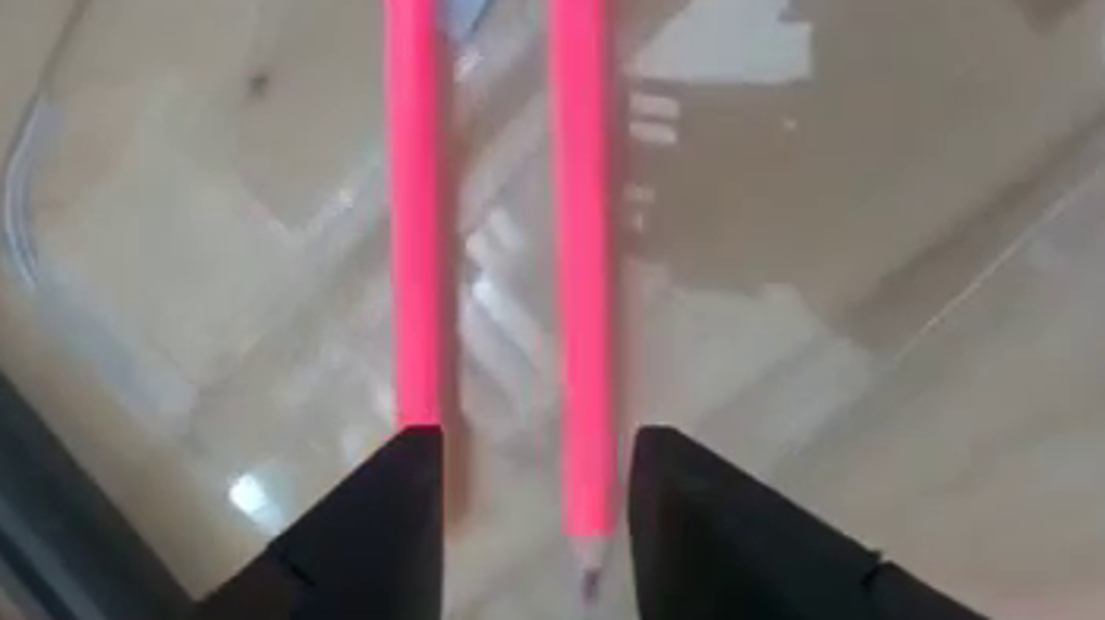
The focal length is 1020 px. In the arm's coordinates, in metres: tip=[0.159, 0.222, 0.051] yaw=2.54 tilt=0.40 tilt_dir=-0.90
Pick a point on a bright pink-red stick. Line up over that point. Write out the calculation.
Bright pink-red stick: pixel (590, 391)
Going straight down, the gripper lands at: (663, 333)
Offset right in the picture ≈ -0.011 m
Offset up in the picture ≈ -0.012 m
Picture right, in the arm's axes = (cos(yaw), sin(yaw)) = (cos(2.54), sin(2.54)) = (-0.824, 0.566)
Picture up, in the arm's axes = (-sin(yaw), cos(yaw)) = (-0.566, -0.824)
Move = offset right × picture right + offset up × picture up = -0.011 × (-0.824, 0.566) + (-0.012) × (-0.566, -0.824) = (0.016, 0.004) m
Goal = tip + move = (0.159, 0.222) + (0.016, 0.004) = (0.175, 0.226) m
Distance to move = √(0.016² + 0.004²) = 0.016 m
Lined up already (within 0.02 m)? 0.016 < 0.02, so yes
